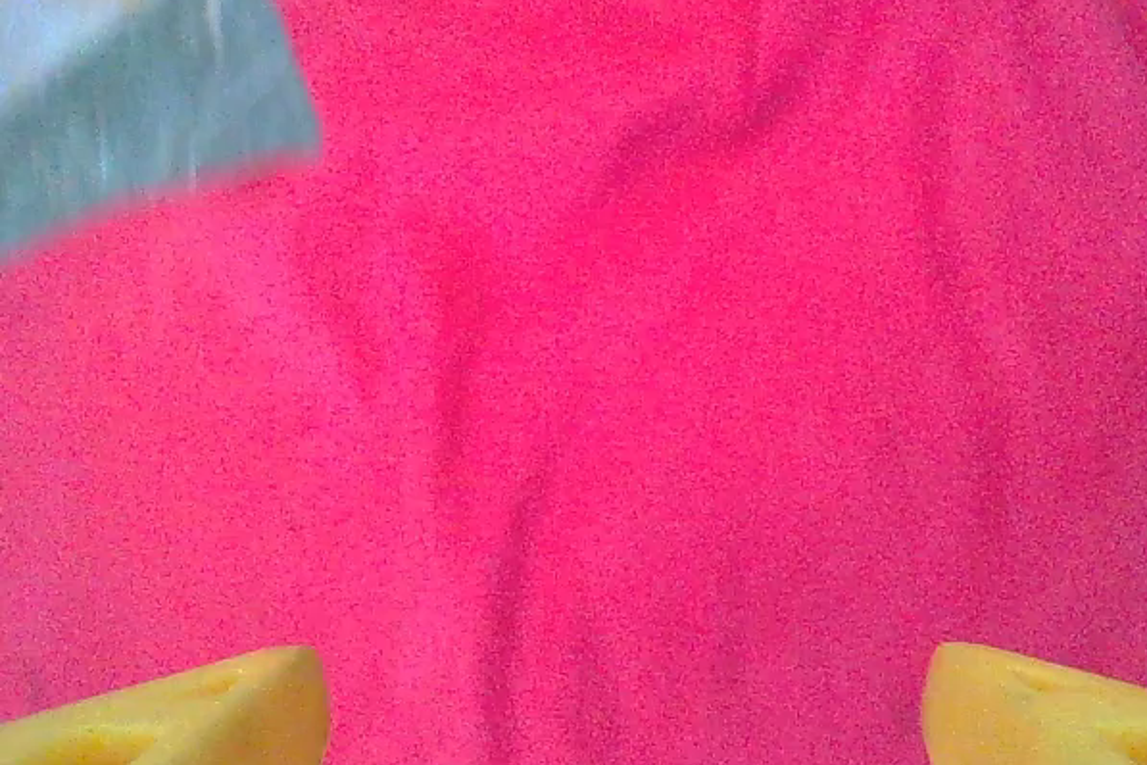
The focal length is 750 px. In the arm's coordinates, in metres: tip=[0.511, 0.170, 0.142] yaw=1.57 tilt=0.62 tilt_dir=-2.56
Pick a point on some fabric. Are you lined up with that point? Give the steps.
Fabric: at (727, 331)
Where the gripper would land if it went straight down: (787, 547)
Offset right in the image ≈ -0.016 m
Offset up in the image ≈ 0.060 m
Image right, in the arm's axes = (cos(yaw), sin(yaw)) = (cos(1.57), sin(1.57)) = (0.001, 1.000)
Image up, in the arm's axes = (-sin(yaw), cos(yaw)) = (-1.000, 0.001)
Move = offset right * image right + offset up * image up = -0.016 * (0.001, 1.000) + 0.060 * (-1.000, 0.001) = (-0.060, -0.016) m
Target = tip + move = (0.511, 0.170) + (-0.060, -0.016) = (0.451, 0.154) m
Distance to move = sqrt((-0.060)^2 + (-0.016)^2) = 0.062 m
Lined up (within 0.02 m)? 0.062 >= 0.02, so no
